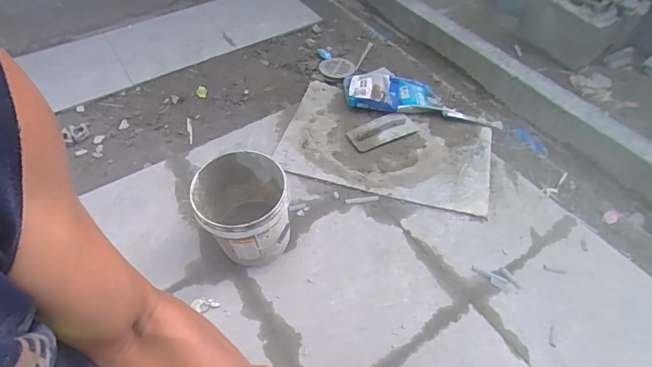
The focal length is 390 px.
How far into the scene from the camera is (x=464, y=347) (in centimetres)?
117.7

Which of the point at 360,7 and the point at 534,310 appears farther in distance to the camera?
the point at 360,7

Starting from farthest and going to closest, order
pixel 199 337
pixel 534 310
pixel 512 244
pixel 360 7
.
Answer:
pixel 360 7
pixel 512 244
pixel 534 310
pixel 199 337

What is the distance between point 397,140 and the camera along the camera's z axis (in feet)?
5.310

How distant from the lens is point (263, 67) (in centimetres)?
205.6

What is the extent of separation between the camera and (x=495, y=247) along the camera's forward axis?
1352mm

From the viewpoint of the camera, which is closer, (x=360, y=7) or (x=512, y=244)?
(x=512, y=244)

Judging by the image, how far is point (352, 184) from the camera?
151.3cm

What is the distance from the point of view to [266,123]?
1.744 metres

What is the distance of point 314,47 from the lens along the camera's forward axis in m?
2.064

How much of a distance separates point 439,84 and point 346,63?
472 millimetres

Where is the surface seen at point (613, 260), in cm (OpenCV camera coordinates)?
(98.9, 26.3, 132.4)

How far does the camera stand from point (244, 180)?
53.10 inches

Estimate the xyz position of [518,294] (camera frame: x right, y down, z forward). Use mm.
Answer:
(631, 363, 1265)

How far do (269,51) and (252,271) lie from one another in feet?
4.176

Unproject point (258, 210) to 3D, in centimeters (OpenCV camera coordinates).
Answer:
(-25.2, 10.1, 143.8)

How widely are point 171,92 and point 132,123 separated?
255 millimetres

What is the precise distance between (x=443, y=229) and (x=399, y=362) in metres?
0.505

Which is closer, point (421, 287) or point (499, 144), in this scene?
point (421, 287)

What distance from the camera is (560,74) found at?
6.772 ft

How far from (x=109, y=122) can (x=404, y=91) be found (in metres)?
1.403

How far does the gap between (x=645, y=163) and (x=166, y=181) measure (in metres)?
1.976

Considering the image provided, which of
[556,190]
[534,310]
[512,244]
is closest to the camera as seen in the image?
[534,310]
